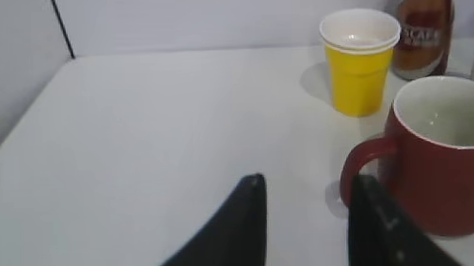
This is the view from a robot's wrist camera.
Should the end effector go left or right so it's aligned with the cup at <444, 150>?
Right.
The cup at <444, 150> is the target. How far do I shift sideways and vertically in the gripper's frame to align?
Right by 3.4 in / down by 2.6 in.
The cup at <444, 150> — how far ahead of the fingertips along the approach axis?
Approx. 5.8 in.
